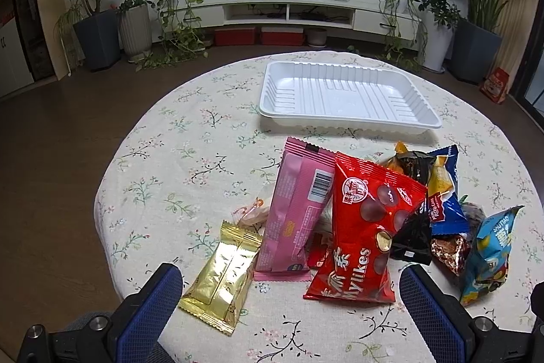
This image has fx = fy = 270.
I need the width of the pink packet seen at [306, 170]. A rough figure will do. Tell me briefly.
Best guess: 4 centimeters.
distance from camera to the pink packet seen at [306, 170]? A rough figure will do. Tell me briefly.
Depth: 19 centimeters.
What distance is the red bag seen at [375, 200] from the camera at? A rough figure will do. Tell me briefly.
About 17 centimeters from the camera.
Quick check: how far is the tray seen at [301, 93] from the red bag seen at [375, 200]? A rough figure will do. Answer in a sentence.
They're about 31 centimeters apart.
